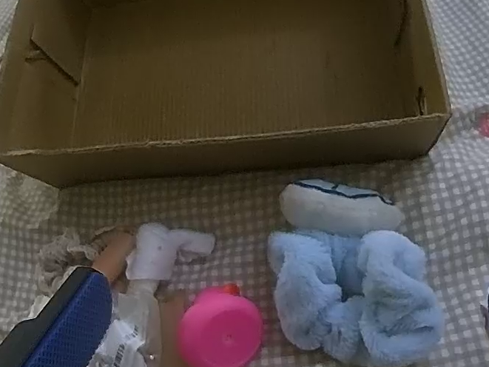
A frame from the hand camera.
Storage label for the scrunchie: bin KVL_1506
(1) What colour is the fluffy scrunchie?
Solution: The fluffy scrunchie is light blue.
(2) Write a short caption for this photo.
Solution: An empty cardboard box sits on a checked cloth with a fluffy scrunchie and other small items in front of it.
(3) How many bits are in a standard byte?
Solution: Eight bits
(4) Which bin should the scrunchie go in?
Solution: The scrunchie should go in bin KVL_1506.
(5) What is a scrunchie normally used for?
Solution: A scrunchie is normally used to tie back hair.
(6) gripper aperture needed for the item at column 340, row 209?
Solution: ~1.1 inches
